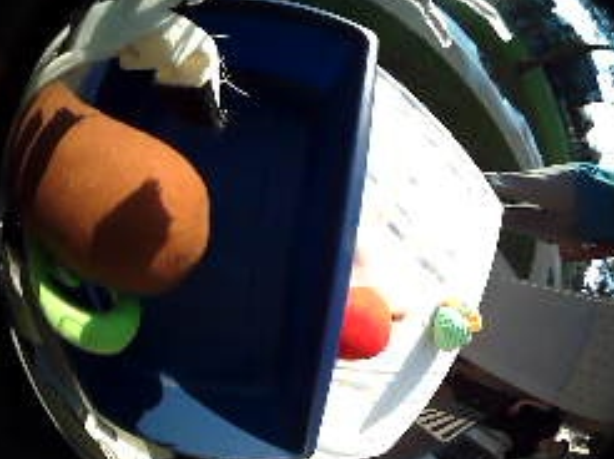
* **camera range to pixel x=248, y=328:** 19 cm.
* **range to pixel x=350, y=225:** 11 cm.
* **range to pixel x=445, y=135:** 25 cm.
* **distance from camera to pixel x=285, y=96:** 18 cm.
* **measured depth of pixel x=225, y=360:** 18 cm.
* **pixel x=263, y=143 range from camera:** 18 cm.
